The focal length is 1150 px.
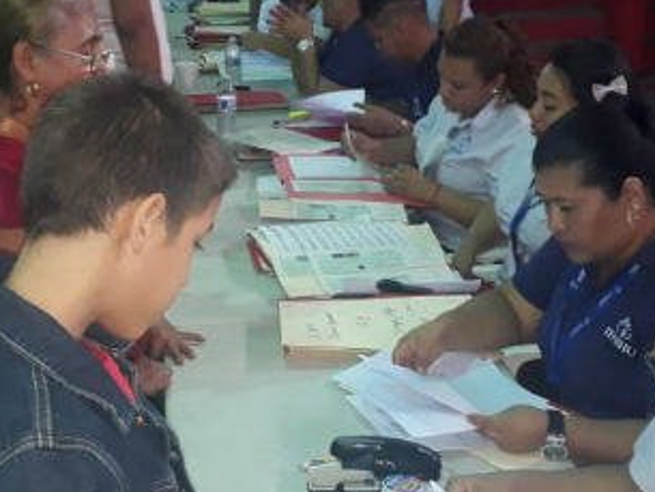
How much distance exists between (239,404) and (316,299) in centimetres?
42

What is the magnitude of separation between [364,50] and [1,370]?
359 cm

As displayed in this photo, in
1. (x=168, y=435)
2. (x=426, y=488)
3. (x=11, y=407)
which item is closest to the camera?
(x=11, y=407)

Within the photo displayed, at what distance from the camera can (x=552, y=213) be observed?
7.02 ft

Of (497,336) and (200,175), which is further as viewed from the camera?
(497,336)

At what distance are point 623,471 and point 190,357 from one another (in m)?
0.81

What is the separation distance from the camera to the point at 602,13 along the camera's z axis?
24.5 feet

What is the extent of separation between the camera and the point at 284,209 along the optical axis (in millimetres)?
2868

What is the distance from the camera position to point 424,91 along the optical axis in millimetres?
3929

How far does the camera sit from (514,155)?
9.61ft

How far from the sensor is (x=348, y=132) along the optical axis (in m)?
3.37

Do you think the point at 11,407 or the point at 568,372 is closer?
the point at 11,407

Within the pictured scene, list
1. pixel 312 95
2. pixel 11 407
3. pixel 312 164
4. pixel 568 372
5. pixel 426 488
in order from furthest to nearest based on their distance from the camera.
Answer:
1. pixel 312 95
2. pixel 312 164
3. pixel 568 372
4. pixel 426 488
5. pixel 11 407

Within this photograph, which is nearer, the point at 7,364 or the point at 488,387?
the point at 7,364

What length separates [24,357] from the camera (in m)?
1.04

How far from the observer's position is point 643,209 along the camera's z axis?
6.91ft

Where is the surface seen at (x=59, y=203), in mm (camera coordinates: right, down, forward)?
(-259, -41, 1090)

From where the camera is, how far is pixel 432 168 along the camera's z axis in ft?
10.9

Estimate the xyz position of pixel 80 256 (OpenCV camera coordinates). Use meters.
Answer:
(-0.24, 0.01, 1.09)

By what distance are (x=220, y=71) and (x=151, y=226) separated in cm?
343

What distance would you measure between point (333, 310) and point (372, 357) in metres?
0.23

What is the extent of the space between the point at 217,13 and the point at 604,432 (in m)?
4.18

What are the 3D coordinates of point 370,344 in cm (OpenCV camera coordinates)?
(8, 19, 219)
